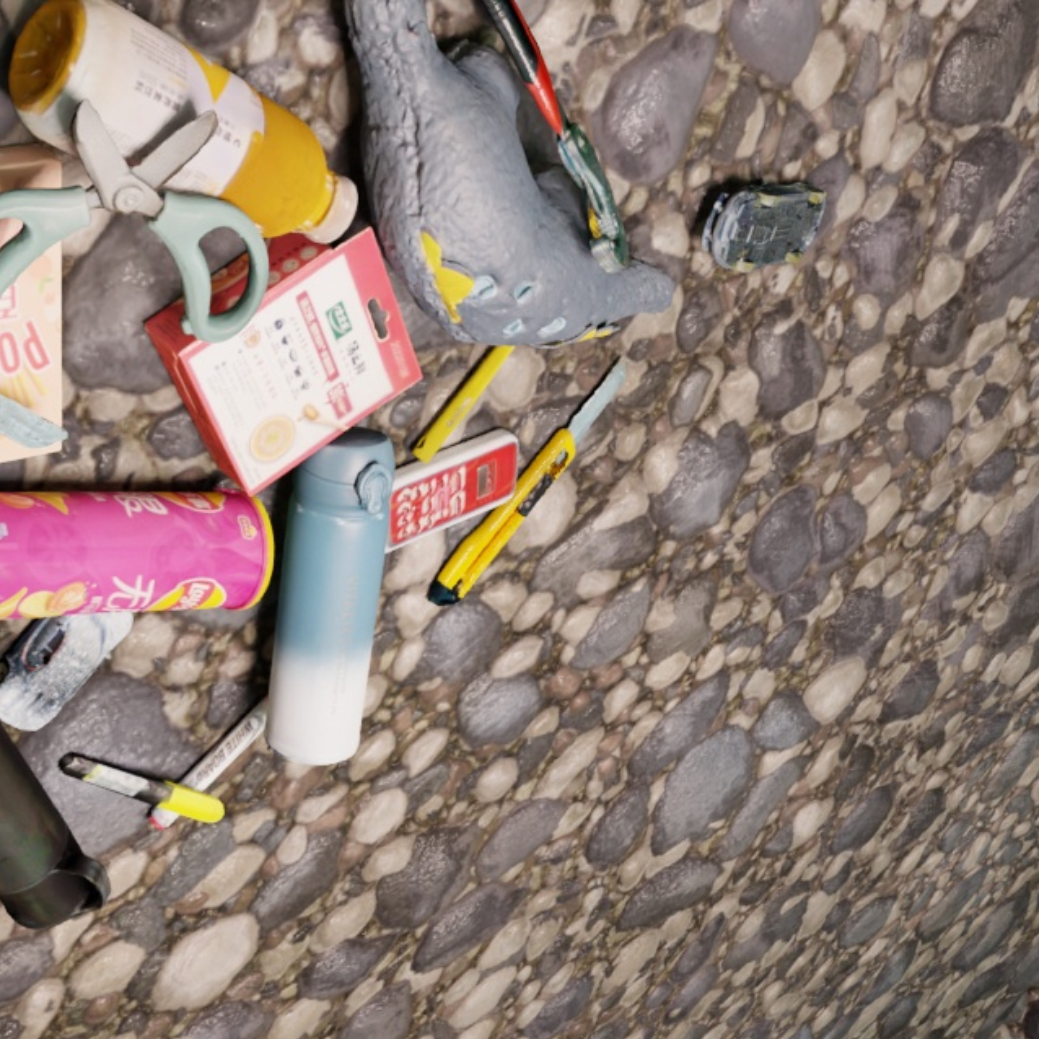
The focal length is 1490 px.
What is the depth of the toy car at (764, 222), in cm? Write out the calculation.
Edges: (704, 227), (819, 227)
Physical size across the line of sight ≈ 7.9 cm
Size in the image = 819 - 704 = 115 px
Distance from the camera = focal length × physical size / size in the image = 1490 × 7.9 / 115 = 102.4 cm
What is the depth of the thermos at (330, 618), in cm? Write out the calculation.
Edges: (349, 430), (305, 765)
Physical size across the line of sight ≈ 21.0 cm
Size in the image = √((349 - 305)² + (765 - 430)²) = 338 px
Distance from the camera = focal length × physical size / size in the image = 1490 × 21.0 / 338 = 92.6 cm
